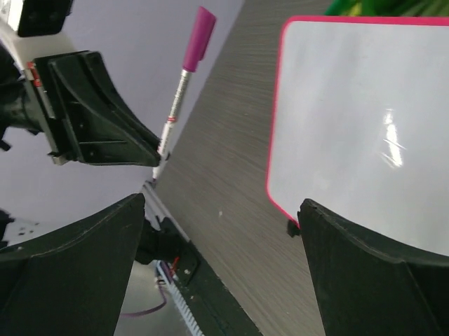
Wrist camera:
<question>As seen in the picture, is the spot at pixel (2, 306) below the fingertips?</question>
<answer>yes</answer>
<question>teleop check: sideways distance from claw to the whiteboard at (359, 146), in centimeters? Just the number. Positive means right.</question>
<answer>14.4</answer>
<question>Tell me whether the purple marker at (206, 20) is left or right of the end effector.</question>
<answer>left</answer>
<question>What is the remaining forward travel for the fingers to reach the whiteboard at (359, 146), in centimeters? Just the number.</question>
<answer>12.1</answer>
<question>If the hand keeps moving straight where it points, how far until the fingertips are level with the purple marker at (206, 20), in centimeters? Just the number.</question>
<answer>10.8</answer>
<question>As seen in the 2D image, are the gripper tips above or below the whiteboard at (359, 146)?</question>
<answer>below</answer>
